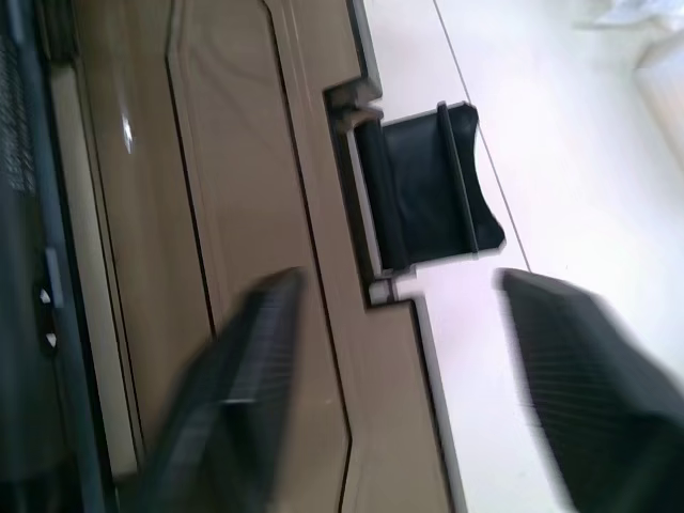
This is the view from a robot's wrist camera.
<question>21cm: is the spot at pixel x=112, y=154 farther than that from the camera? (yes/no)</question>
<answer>No.</answer>
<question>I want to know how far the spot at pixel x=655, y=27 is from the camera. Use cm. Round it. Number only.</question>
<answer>34</answer>
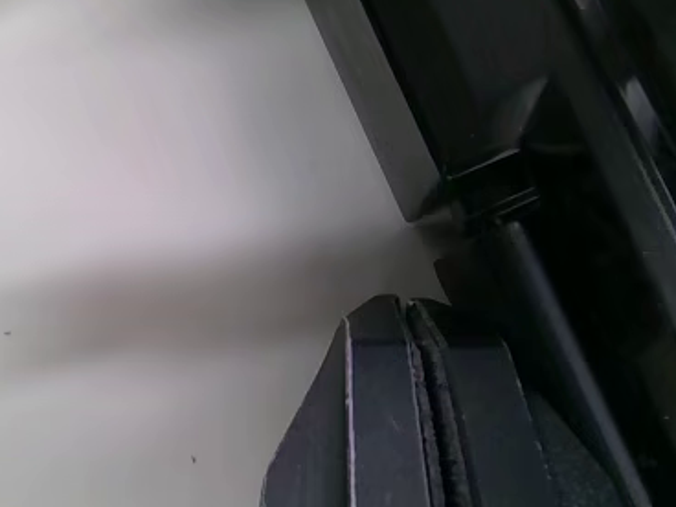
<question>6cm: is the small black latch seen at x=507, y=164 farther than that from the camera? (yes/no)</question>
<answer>Yes.</answer>
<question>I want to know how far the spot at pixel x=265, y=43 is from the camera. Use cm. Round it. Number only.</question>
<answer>11</answer>
